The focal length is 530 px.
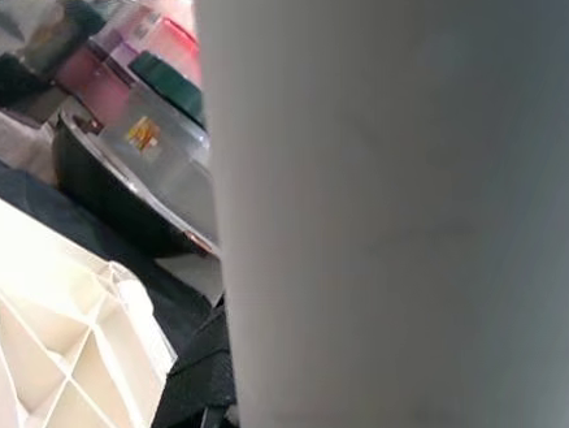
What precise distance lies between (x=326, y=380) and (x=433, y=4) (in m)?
0.042

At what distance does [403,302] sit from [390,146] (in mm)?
17

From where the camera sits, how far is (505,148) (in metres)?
0.048

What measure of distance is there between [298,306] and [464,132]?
0.027 meters

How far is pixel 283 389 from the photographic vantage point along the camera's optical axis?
2.56 inches

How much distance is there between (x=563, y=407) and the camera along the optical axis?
5.9 centimetres

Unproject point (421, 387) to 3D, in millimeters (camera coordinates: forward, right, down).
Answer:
(59, 16, 20)

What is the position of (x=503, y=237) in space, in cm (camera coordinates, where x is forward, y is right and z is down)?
(5.1, 2.2, 0.2)

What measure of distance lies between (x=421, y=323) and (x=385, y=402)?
11mm

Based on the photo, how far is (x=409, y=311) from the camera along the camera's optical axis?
5.6 centimetres

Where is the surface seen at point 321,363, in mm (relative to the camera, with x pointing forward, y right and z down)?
(62, 4, 17)

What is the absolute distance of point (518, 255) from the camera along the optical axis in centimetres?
5.1

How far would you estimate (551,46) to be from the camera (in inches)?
1.75

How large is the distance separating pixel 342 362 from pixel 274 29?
3.7 centimetres

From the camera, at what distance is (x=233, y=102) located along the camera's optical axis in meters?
0.056

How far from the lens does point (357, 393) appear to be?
0.061m

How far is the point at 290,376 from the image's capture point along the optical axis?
0.064m

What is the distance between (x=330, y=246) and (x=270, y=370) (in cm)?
1.9
